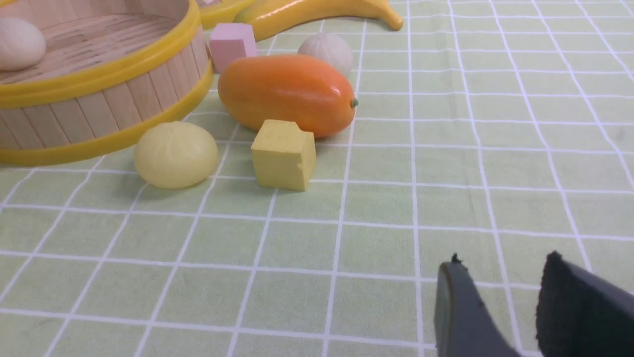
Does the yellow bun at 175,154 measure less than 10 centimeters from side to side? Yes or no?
Yes.
